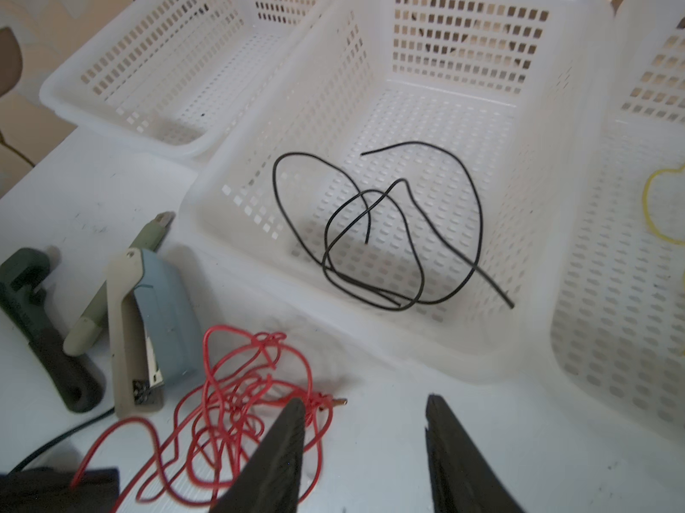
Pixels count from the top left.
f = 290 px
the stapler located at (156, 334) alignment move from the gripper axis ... left: 187 mm, down: 94 mm
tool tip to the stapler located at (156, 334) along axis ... 141 mm
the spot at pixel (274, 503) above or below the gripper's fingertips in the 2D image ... below
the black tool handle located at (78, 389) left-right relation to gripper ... left
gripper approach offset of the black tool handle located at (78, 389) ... 132 mm
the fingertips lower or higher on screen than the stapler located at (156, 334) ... lower
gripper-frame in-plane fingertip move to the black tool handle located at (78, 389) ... left: 272 mm, down: 149 mm
